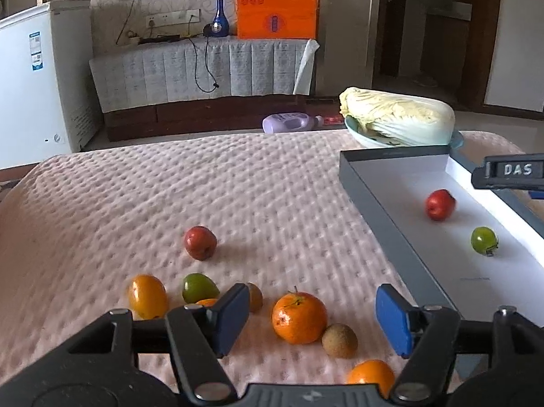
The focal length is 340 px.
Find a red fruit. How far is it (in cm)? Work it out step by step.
Position in the image: (200, 242)
Endpoints: (188, 254), (211, 231)
Span in the image = √((211 − 188)² + (254 − 231)²) = 33 px
Physical span ≈ 3.1 cm
Depth = focal length × physical span / span in the image = 340 × 3.1 / 33 = 31.9 cm
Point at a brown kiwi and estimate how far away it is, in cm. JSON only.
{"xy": [339, 340], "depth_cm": 22.1}
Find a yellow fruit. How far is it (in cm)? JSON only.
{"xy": [148, 295], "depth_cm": 23.6}
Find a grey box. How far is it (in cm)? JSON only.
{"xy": [387, 223], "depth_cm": 31.0}
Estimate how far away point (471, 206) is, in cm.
40.5
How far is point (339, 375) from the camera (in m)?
0.22
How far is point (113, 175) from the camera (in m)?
0.44
